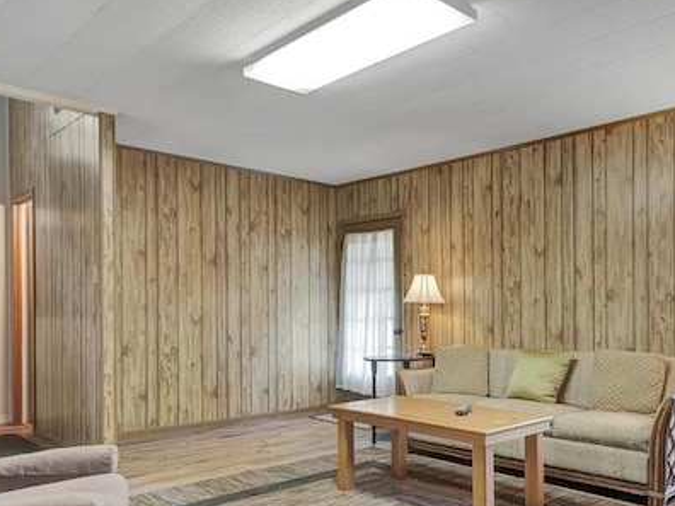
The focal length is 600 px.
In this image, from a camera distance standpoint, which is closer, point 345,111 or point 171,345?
point 345,111

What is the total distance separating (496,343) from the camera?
16.9 feet

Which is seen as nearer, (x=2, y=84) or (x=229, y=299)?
(x=2, y=84)

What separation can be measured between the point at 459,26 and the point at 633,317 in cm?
259

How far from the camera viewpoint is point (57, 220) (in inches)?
214

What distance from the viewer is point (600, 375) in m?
3.97

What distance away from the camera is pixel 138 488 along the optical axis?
3831 mm

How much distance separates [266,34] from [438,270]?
3.16m

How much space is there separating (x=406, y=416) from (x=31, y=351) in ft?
13.9

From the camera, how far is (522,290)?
4995 millimetres

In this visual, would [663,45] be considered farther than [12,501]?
Yes

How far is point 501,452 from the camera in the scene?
12.7 feet

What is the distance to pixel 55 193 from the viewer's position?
5.49 m

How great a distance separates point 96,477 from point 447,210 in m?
4.11

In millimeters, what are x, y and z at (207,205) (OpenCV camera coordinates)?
(-1227, -439, 5966)

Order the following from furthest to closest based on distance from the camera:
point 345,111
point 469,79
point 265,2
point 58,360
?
point 58,360, point 345,111, point 469,79, point 265,2

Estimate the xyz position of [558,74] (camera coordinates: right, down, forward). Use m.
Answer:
(1.31, -1.05, 3.57)

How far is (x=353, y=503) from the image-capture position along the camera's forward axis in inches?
133

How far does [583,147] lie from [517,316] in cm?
146

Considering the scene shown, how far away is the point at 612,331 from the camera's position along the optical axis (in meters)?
4.34

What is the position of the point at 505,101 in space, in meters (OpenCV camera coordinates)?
(1.13, -1.01, 4.06)

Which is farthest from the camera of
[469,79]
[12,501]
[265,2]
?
[469,79]

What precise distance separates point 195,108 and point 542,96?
2372 mm
